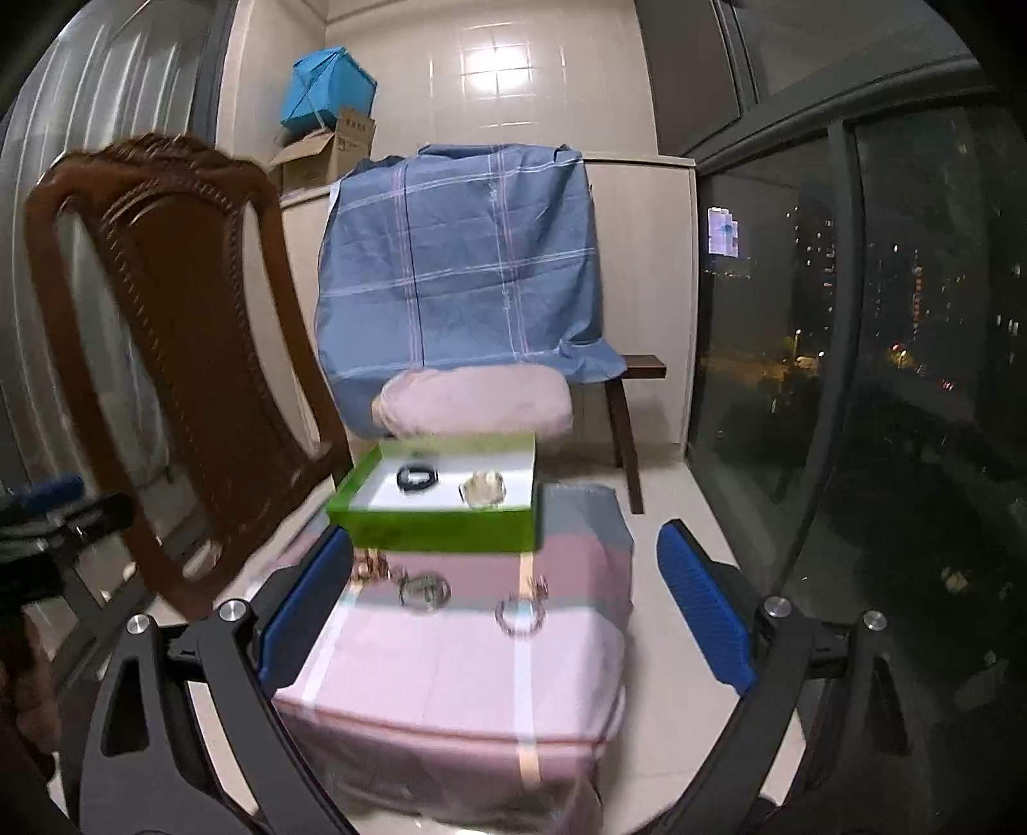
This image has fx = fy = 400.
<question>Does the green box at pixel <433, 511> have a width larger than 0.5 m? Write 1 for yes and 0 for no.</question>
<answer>0</answer>
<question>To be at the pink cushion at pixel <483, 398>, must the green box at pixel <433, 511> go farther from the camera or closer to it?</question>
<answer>Farther.</answer>
